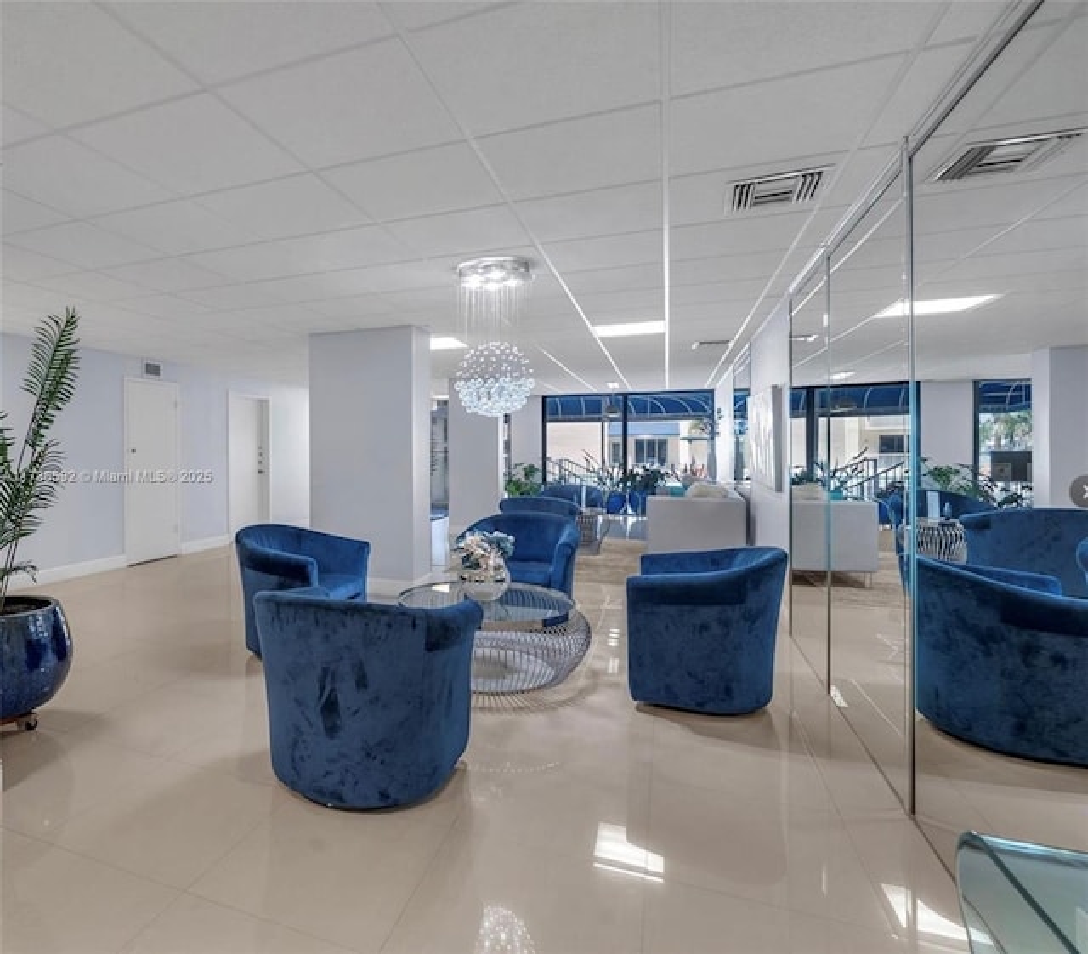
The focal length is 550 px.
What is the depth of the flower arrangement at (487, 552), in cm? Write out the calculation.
Edge pixels: (454, 549), (513, 549)
Real span ≈ 37.9 cm
Span in the image = 513 - 454 = 59 px
Distance from the camera = focal length × real span / span in the image = 550 × 37.9 / 59 = 353.3 cm
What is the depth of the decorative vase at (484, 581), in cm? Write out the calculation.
Edge pixels: (459, 579), (510, 579)
Real span ≈ 31.9 cm
Span in the image = 510 - 459 = 51 px
Distance from the camera = focal length × real span / span in the image = 550 × 31.9 / 51 = 344.0 cm
